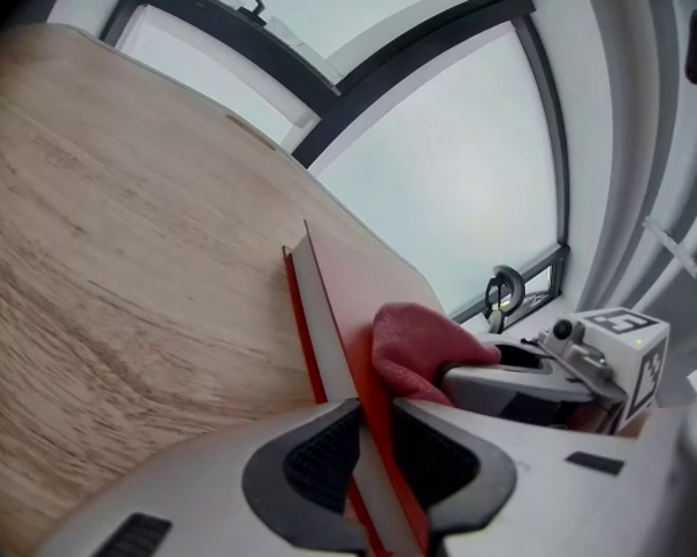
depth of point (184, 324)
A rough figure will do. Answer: approx. 9 cm
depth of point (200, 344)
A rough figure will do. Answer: approx. 9 cm
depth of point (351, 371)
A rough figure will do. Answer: approx. 11 cm
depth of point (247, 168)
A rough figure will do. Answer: approx. 24 cm
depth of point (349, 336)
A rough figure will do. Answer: approx. 13 cm
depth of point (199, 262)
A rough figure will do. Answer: approx. 12 cm
